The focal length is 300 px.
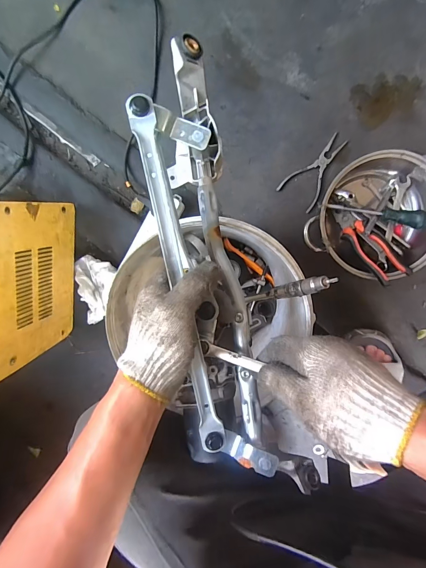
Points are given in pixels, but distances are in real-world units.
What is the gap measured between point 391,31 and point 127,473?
0.781m

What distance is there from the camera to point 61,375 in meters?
0.817

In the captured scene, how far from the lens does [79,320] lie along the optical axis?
2.266ft

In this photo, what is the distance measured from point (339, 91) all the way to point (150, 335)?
0.591 metres

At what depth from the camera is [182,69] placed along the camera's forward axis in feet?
0.993

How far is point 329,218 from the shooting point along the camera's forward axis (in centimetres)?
62.2

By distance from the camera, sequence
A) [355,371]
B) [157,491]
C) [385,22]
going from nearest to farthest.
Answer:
[355,371]
[157,491]
[385,22]

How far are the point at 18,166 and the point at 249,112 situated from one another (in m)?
0.472

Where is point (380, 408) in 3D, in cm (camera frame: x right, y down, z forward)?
(11.8, 8.8, 21.5)

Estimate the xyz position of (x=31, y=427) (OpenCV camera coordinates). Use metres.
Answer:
(-0.452, 0.356, 0.756)

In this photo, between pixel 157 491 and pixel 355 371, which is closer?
pixel 355 371

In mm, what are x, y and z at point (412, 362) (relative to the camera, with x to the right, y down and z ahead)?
(424, 166, 647)

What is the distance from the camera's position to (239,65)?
0.577 metres

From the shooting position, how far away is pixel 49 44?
0.590m

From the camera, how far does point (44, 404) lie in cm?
78.5

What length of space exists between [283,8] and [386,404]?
67.7 cm

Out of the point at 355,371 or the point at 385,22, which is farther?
the point at 385,22

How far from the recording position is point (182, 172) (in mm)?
366

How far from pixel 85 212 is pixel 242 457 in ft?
1.795

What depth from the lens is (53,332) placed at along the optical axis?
25.34 inches

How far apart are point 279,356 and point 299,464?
132mm

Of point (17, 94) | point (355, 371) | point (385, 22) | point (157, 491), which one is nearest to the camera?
point (355, 371)

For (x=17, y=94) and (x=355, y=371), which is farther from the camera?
(x=17, y=94)
